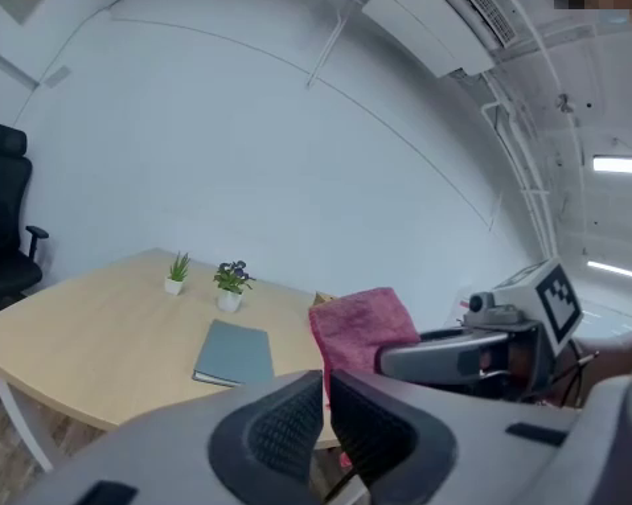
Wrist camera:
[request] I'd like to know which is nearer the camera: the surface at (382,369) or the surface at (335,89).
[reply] the surface at (382,369)
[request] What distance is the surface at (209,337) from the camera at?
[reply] 390 mm
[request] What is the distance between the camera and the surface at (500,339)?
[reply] 106 mm
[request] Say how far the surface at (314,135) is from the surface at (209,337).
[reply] 1295 mm
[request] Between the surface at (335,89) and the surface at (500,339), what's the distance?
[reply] 1687 mm
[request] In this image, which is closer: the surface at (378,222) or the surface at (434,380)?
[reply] the surface at (434,380)
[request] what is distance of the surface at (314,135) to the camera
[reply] 1226 mm
